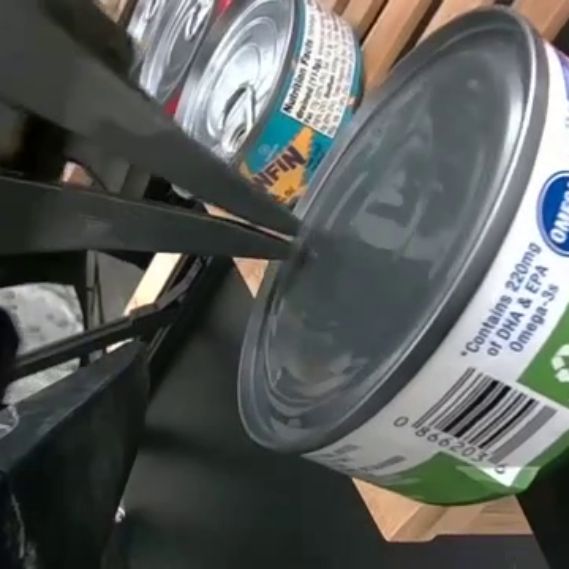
Check whether the green-labelled can at pixel (x=451, y=252) sits less than 10 cm away from the jaw tips.
=> yes
